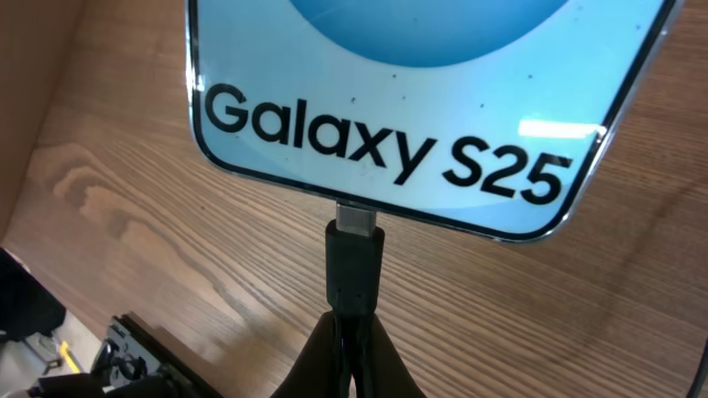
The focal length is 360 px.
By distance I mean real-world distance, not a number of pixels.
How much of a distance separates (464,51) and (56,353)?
276.3 cm

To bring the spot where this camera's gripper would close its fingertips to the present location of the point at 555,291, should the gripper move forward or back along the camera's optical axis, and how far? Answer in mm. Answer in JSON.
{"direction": "forward", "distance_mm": 187}

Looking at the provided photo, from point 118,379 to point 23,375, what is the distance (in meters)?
2.560

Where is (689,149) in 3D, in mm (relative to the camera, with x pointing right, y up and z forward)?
(247, 35, 259)

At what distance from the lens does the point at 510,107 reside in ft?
0.174

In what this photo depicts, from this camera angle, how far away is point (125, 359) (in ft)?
1.419

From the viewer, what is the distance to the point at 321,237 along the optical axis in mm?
379

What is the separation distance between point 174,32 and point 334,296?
586 millimetres

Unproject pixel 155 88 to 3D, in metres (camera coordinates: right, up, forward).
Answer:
(-0.293, 0.164, 0.535)

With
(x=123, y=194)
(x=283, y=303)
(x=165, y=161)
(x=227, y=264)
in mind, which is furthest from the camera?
(x=123, y=194)

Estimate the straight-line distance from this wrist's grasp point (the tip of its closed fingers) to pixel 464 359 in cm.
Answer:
25.2

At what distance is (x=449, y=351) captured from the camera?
310mm

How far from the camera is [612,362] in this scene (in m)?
0.260

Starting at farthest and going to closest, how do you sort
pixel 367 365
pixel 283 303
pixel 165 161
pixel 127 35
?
pixel 127 35
pixel 165 161
pixel 283 303
pixel 367 365

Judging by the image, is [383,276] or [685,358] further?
[383,276]

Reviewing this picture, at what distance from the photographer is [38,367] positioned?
209.6 cm

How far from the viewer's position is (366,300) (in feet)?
0.288

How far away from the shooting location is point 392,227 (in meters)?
0.347

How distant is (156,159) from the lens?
1.677 feet

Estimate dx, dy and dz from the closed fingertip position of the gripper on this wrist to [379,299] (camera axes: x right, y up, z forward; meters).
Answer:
(0.028, -0.061, 0.247)

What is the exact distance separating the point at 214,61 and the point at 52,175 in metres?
0.759

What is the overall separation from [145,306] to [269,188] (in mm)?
249

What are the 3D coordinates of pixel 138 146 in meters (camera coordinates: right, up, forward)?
(-0.316, 0.077, 0.533)

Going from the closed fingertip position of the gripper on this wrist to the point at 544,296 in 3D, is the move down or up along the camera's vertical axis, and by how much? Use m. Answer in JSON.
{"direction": "down", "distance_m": 0.044}

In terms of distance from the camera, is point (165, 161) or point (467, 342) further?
point (165, 161)

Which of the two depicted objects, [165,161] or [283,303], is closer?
[283,303]

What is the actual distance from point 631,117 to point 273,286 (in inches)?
14.32
